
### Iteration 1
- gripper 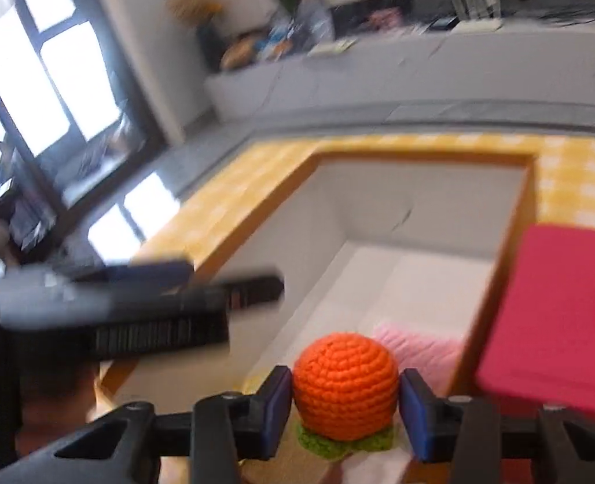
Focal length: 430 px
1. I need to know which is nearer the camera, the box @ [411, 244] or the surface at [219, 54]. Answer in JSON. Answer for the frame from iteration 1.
{"value": "box @ [411, 244]"}

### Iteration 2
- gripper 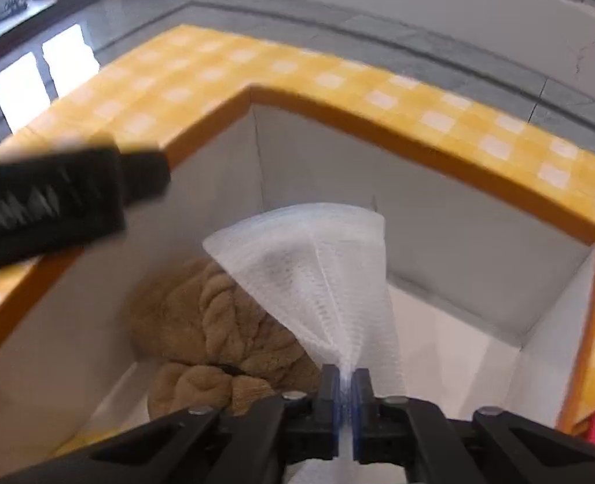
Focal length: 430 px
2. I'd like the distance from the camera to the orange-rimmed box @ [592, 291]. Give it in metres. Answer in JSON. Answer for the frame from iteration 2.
{"value_m": 0.15}
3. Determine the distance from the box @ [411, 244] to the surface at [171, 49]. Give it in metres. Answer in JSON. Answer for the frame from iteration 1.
{"value_m": 2.56}
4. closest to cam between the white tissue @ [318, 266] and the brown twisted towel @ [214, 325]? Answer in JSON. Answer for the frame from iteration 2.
{"value": "white tissue"}
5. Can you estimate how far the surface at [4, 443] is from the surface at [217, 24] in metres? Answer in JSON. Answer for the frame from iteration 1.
{"value_m": 2.78}
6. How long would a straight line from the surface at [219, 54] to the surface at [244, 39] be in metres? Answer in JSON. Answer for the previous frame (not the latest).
{"value_m": 0.21}
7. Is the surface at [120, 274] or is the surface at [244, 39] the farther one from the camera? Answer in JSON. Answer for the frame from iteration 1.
{"value": "surface at [244, 39]"}
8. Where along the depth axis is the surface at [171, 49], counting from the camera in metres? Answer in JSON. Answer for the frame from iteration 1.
{"value_m": 2.47}
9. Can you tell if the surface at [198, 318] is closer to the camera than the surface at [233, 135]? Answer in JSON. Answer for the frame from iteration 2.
{"value": true}
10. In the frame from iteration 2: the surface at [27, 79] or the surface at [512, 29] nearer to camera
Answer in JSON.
{"value": "surface at [512, 29]"}
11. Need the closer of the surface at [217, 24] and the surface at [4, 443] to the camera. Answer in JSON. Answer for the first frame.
{"value": "surface at [4, 443]"}
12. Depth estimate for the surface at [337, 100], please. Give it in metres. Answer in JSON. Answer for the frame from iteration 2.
{"value_m": 0.43}
